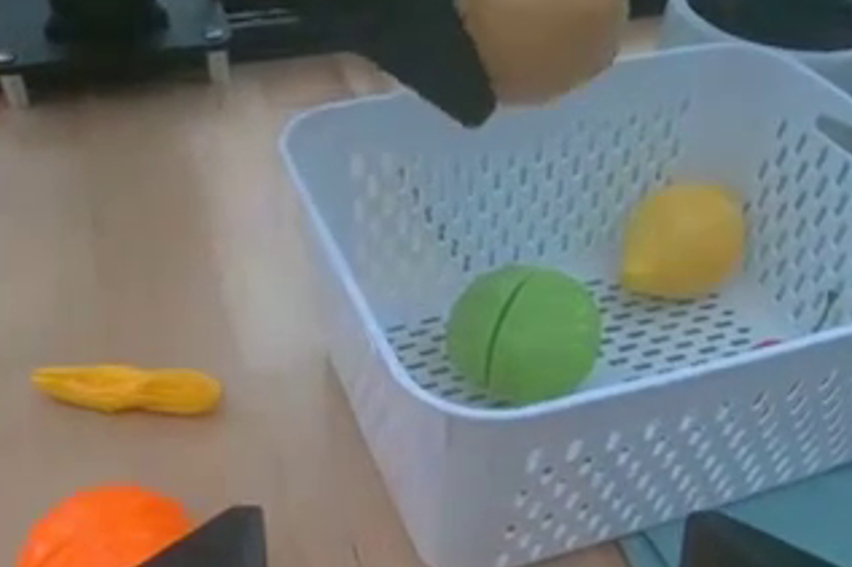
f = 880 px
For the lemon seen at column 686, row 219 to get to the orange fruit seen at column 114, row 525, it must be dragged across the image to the left.
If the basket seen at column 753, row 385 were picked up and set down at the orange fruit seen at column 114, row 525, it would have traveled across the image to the left.
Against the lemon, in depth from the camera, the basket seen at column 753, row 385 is closer.
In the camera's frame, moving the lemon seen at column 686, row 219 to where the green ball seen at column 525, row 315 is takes 7 cm left, 4 cm down and 4 cm back.
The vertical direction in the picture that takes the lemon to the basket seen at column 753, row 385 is down.
